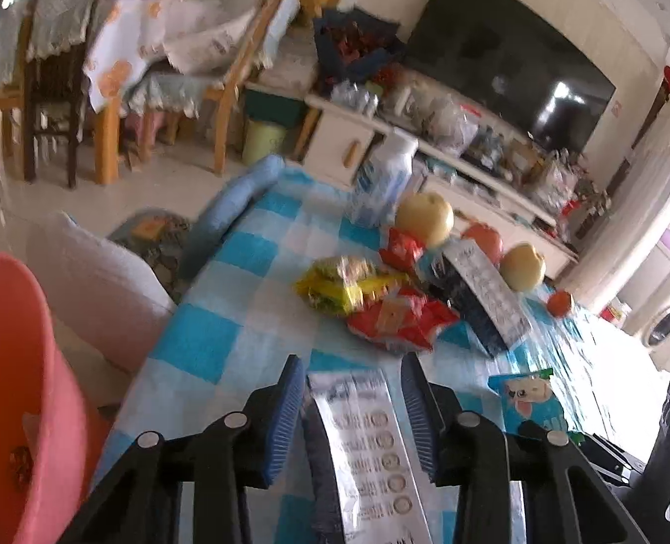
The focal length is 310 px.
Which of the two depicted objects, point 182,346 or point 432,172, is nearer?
point 182,346

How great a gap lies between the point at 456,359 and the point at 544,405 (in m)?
0.10

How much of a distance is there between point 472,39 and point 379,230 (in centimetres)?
144.1

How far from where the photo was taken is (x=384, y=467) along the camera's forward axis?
14.6cm

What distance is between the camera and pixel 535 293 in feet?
1.53

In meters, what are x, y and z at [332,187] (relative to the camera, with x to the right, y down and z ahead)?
(-0.006, -0.133, 0.468)

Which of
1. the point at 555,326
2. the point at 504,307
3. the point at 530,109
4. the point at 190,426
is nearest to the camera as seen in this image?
the point at 190,426

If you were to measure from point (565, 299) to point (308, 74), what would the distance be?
1374mm

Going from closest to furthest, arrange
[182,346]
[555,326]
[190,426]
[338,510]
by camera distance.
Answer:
1. [338,510]
2. [190,426]
3. [182,346]
4. [555,326]

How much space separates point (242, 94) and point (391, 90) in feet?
2.32

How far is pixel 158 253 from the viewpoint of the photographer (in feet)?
1.59

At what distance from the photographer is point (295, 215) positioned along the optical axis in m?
0.37

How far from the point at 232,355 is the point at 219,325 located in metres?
0.03

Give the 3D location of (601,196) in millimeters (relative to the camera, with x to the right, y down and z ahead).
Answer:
(1605, -488, 1274)

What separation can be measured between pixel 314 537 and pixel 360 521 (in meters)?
0.03

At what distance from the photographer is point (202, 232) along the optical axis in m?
0.31

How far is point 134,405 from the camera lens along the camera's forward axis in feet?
0.47

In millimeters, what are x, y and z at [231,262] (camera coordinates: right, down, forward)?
(-94, -9, 266)

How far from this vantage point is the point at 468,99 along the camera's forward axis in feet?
4.24

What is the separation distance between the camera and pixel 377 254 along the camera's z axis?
0.37m

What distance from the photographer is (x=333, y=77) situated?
1.18 m

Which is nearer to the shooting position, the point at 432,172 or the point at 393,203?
the point at 393,203

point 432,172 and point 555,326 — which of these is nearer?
point 555,326
